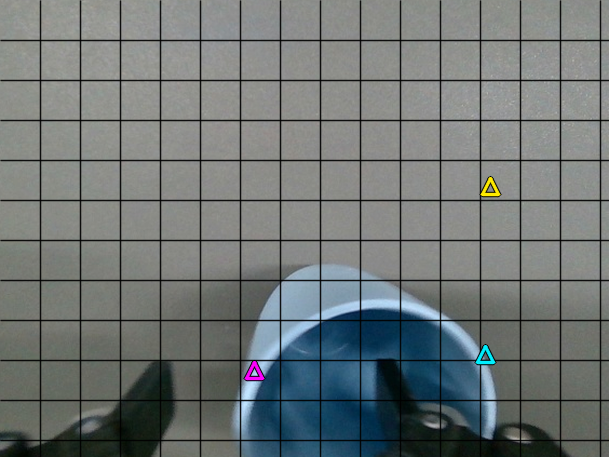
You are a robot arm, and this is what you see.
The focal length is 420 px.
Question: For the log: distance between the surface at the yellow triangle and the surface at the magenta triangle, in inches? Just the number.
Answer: 6.4

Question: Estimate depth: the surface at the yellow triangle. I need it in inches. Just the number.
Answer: 8.9

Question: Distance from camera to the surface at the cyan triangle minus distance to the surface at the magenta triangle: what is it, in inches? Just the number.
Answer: 4.2

